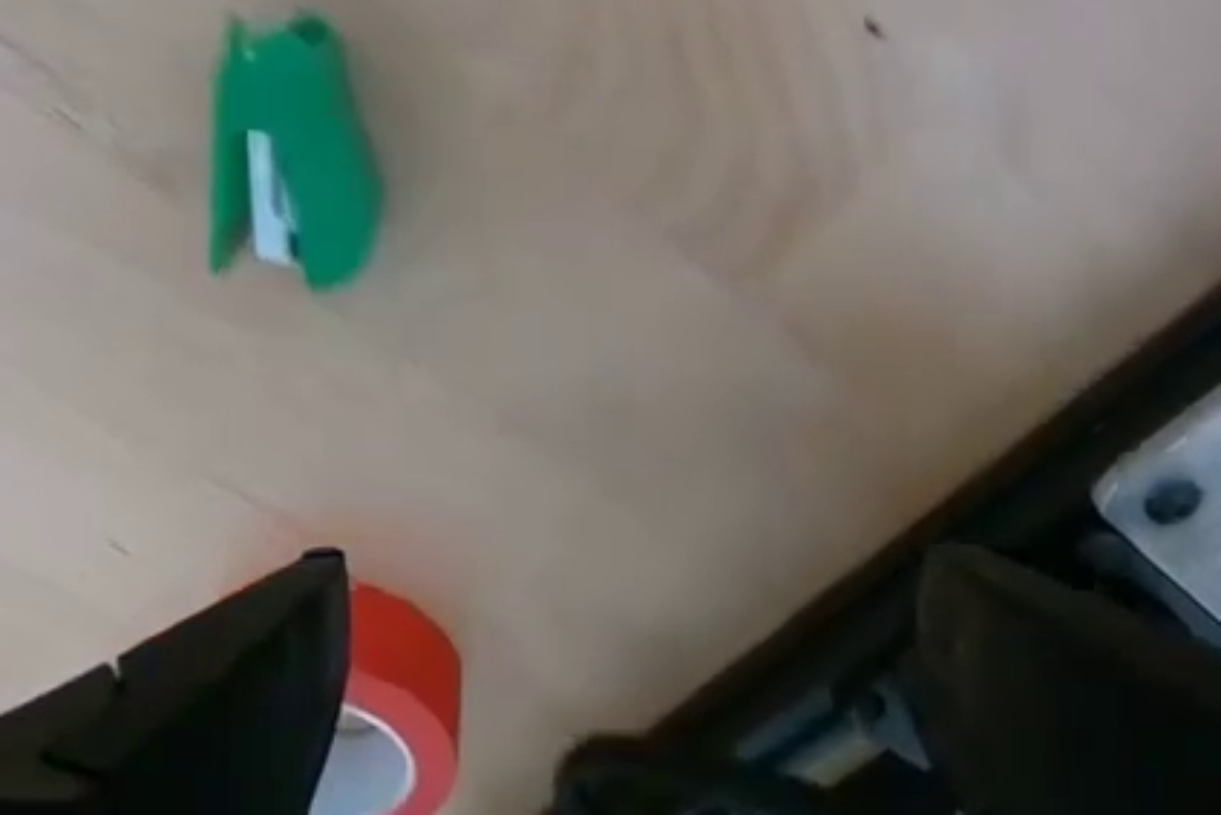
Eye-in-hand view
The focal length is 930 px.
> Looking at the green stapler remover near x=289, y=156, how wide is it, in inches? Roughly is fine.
1 inch
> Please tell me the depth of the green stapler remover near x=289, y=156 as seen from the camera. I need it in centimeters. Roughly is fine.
14 centimeters
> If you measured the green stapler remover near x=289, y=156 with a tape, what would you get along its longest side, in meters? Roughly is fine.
0.04 meters
